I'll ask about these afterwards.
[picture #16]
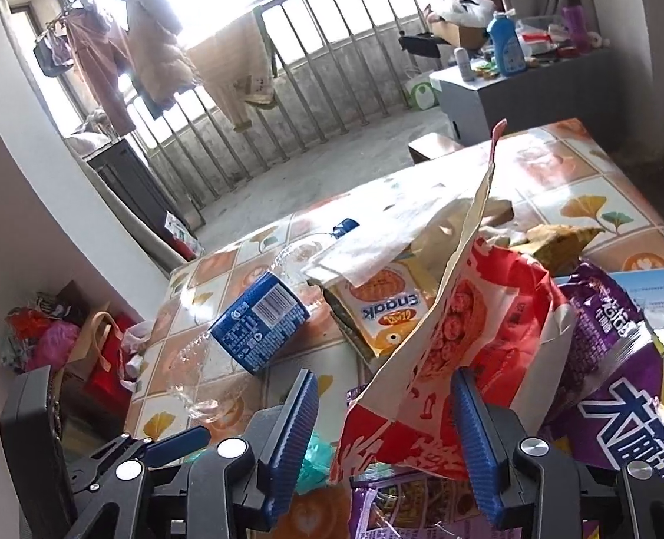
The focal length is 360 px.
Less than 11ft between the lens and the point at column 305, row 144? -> Yes.
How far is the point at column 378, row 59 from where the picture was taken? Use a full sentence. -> Relative to the camera, the point at column 378, row 59 sits at a depth of 6.6ft.
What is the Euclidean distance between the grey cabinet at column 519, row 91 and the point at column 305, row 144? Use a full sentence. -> The 3D distance between the grey cabinet at column 519, row 91 and the point at column 305, row 144 comes to 5.5ft.
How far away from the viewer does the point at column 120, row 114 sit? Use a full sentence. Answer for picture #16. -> Looking through the camera, the point at column 120, row 114 is about 5.2ft away.
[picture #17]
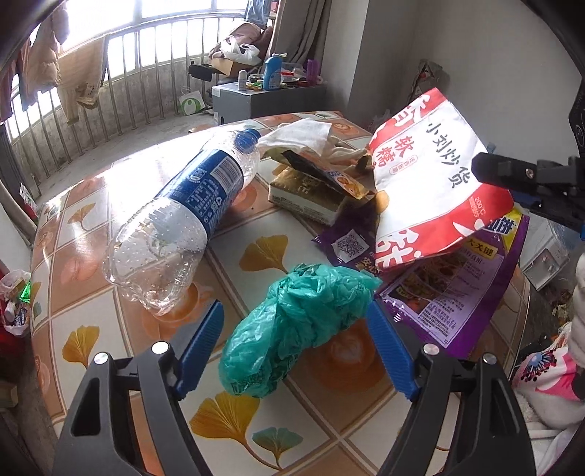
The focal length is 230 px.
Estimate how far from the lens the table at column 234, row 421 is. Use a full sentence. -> The photo places the table at column 234, row 421 at a depth of 0.3ft.
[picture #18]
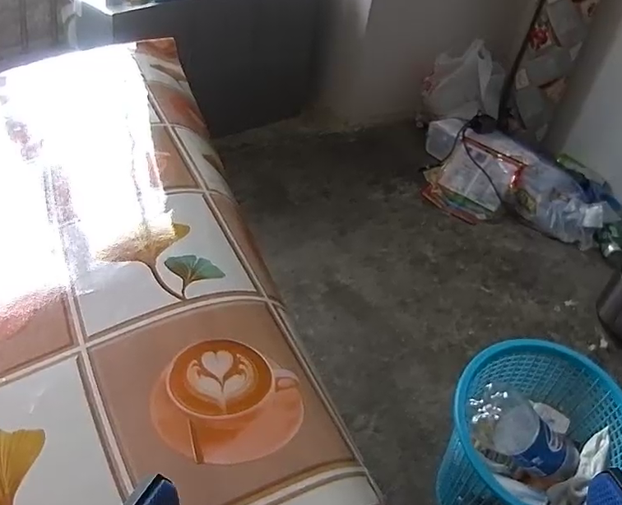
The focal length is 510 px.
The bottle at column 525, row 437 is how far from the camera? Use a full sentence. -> From the lens, the bottle at column 525, row 437 is about 1.6ft away.
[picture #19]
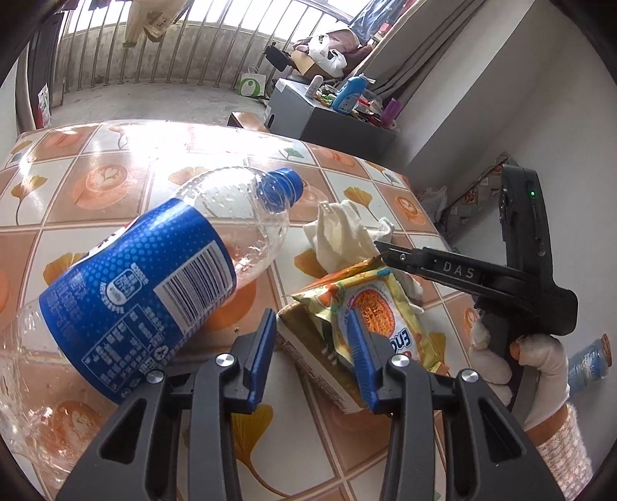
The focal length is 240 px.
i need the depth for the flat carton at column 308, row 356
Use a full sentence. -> Looking through the camera, the flat carton at column 308, row 356 is about 0.4ft away.
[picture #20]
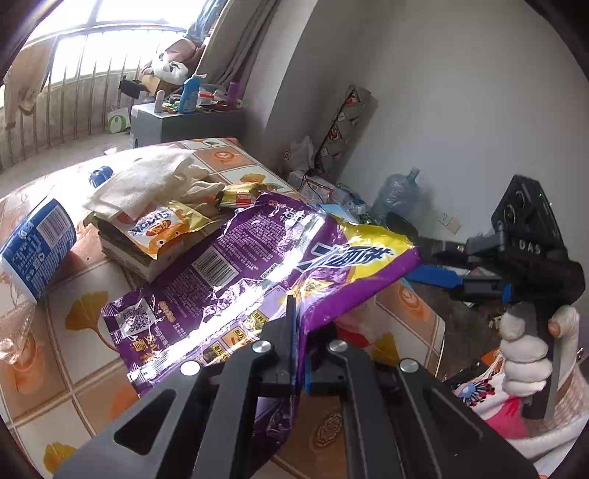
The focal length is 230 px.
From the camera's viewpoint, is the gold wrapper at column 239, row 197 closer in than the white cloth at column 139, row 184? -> No.
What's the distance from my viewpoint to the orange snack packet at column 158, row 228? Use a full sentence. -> From the viewpoint of this photo, the orange snack packet at column 158, row 228 is 0.6ft away.
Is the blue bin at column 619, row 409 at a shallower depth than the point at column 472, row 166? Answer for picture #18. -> Yes.
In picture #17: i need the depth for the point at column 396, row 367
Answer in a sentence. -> The distance between the camera and the point at column 396, row 367 comes out to 0.2ft.
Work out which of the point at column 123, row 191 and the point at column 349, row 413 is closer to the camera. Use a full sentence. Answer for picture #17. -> The nearer to the camera, of the point at column 123, row 191 and the point at column 349, row 413, is the point at column 349, row 413.
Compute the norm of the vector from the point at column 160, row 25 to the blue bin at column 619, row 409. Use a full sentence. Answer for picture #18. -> The point at column 160, row 25 and the blue bin at column 619, row 409 are 3.8ft apart.
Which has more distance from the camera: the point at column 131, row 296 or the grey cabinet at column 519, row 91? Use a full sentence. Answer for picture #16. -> Between the point at column 131, row 296 and the grey cabinet at column 519, row 91, the one that lies farther from the camera is the point at column 131, row 296.
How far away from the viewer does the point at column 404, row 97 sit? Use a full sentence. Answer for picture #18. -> The estimated depth of the point at column 404, row 97 from the camera is 4.9ft.
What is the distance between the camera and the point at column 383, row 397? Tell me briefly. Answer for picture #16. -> The point at column 383, row 397 sits 0.4ft from the camera.
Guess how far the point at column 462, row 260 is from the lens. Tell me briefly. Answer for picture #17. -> The depth of the point at column 462, row 260 is 0.6ft.
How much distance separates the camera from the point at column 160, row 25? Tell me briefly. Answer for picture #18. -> The depth of the point at column 160, row 25 is 3.5ft.
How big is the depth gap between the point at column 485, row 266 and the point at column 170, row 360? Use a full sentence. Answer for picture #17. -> Behind the point at column 170, row 360, at a greater camera distance, sits the point at column 485, row 266, by 0.3ft.
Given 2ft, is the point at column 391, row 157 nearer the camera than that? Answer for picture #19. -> No.
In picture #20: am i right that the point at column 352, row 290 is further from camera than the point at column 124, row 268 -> No.
